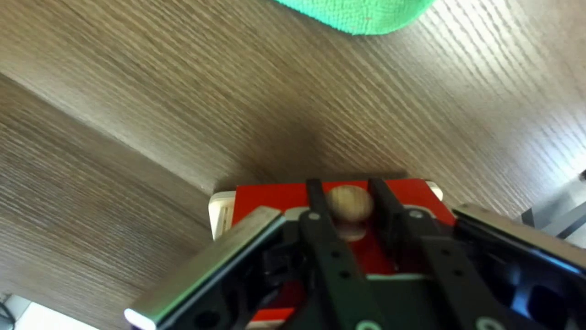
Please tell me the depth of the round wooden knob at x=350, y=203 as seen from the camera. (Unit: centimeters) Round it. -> 15
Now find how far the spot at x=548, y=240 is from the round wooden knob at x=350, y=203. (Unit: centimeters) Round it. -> 7
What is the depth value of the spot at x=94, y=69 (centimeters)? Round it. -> 19
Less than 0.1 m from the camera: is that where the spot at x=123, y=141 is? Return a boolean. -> False
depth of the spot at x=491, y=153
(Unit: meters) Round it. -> 0.22
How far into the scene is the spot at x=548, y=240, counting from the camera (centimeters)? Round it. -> 11
